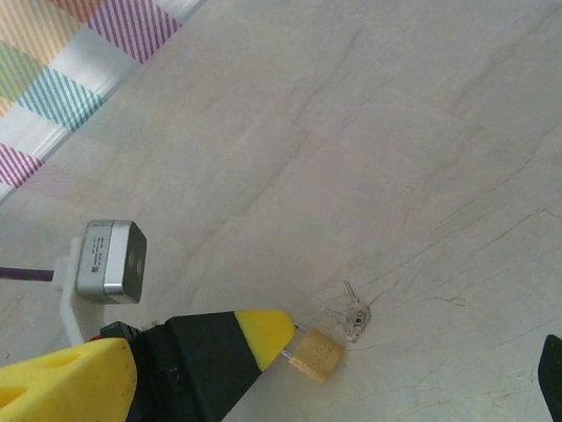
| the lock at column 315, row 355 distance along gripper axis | 4.3 in |
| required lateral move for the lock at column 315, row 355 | left |
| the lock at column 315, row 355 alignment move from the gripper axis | 0.4 in left and 4.5 in down |
